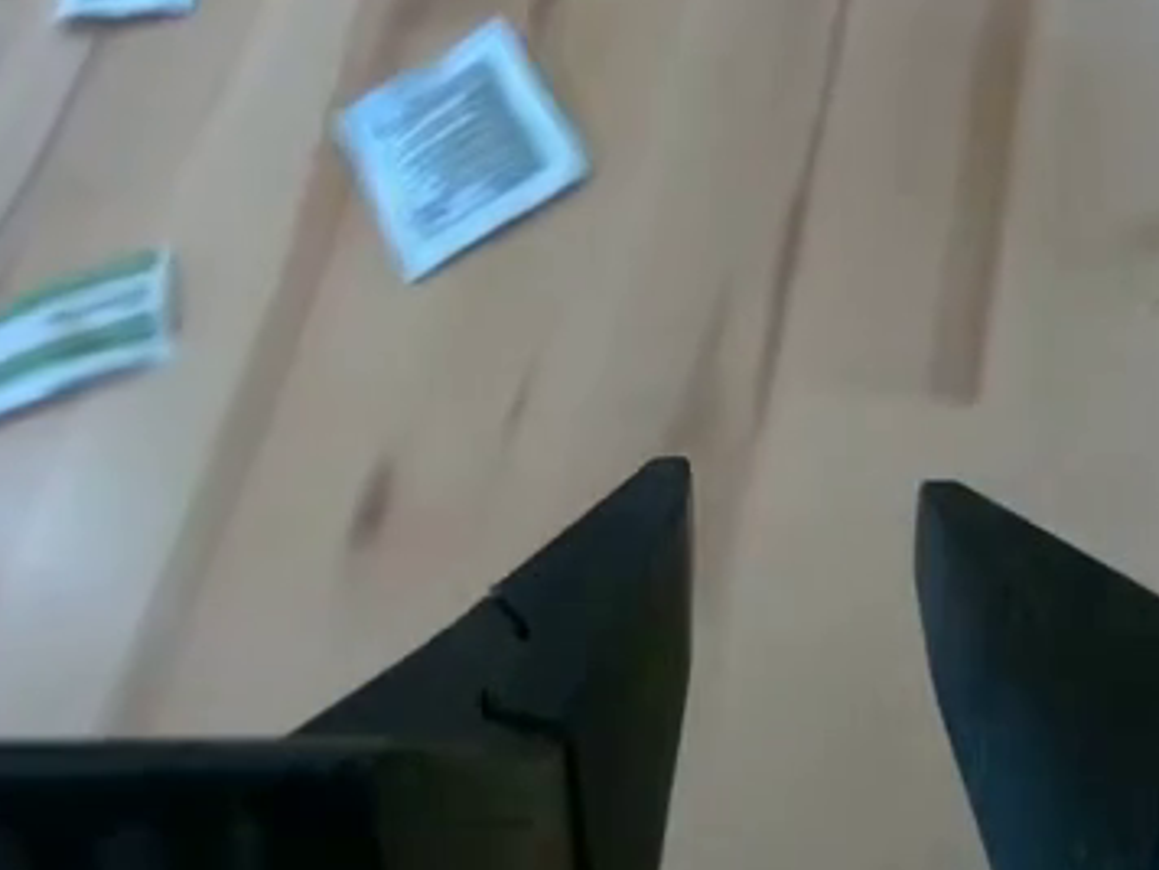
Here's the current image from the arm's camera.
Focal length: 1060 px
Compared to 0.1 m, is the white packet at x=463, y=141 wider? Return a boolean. false
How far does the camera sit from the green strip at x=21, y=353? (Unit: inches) 10.9 in
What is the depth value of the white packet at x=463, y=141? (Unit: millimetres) 270 mm
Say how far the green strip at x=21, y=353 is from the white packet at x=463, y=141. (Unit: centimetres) 13.1 cm
